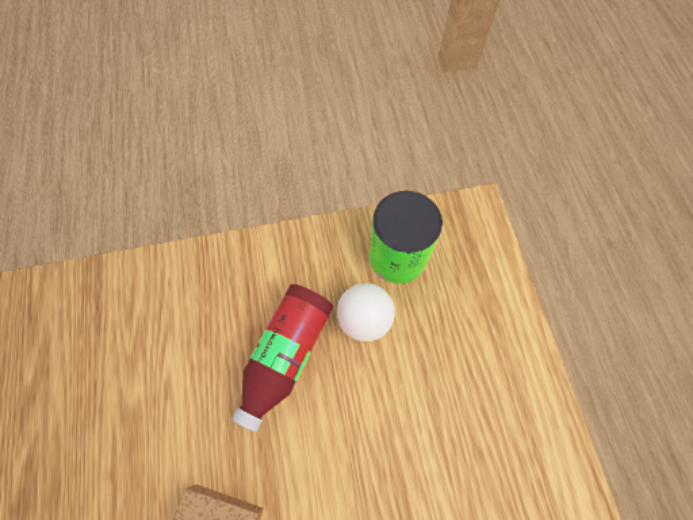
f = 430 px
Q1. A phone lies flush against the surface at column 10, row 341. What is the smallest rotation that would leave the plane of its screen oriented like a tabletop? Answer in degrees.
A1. 0

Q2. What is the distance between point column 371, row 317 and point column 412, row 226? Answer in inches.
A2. 4.2

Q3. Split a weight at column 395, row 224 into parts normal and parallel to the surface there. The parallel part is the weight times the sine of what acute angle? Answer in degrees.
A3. 0

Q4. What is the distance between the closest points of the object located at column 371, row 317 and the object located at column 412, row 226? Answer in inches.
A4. 0.9

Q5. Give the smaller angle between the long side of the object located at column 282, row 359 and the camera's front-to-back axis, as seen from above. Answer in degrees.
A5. 27

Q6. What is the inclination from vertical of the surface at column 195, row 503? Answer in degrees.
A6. 90

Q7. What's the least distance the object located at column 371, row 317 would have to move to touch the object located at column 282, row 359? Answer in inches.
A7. 0.2

